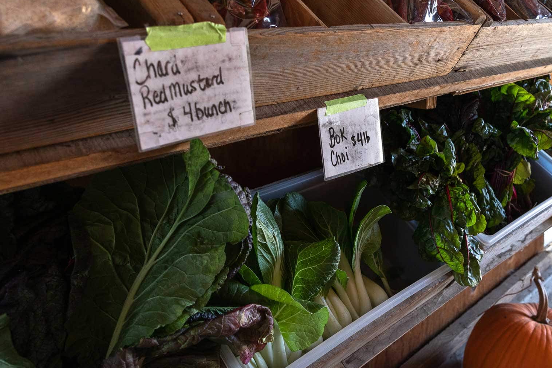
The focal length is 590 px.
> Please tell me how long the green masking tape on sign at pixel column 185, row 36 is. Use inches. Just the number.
3.3
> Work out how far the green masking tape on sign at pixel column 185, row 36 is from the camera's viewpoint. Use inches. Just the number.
24.4
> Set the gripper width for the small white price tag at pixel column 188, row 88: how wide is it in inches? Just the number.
5.2
